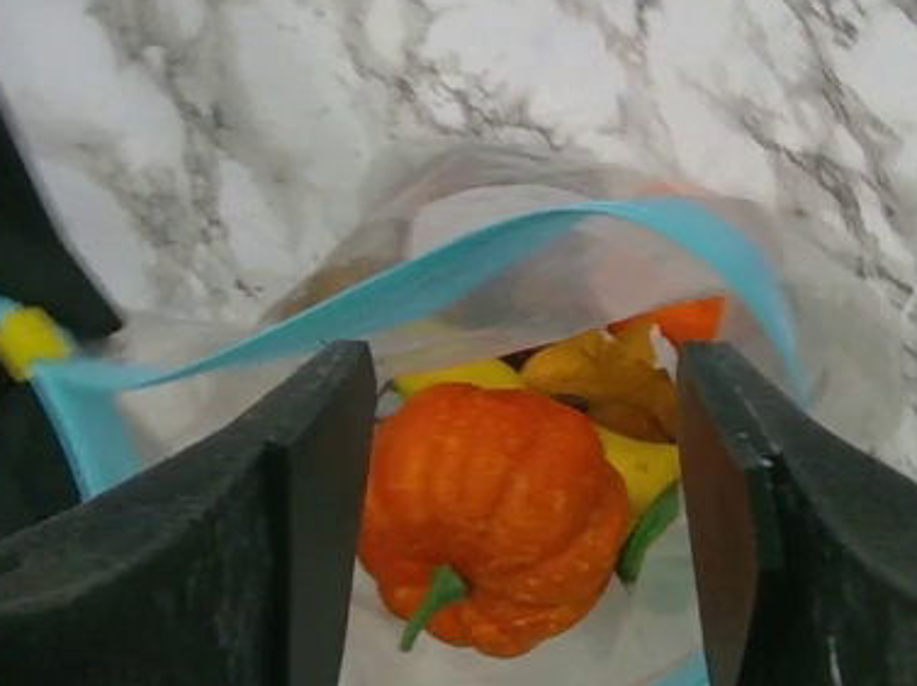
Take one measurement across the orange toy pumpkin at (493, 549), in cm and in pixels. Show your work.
Real size: about 7.1 cm
Edges: (485, 652), (507, 390)
Apparent size = sqrt((507 - 485)^2 + (652 - 390)^2) = 263 px
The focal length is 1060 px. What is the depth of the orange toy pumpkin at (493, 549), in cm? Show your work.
Distance = focal length * real size / apparent size = 1060 * 7.1 / 263 = 28.6 cm
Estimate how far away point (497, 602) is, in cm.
27.4
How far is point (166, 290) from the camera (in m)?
0.459
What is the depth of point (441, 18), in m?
0.485
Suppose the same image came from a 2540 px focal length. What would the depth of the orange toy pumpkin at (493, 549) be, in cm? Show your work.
Distance = focal length * real size / apparent size = 2540 * 7.1 / 263 = 68.6 cm
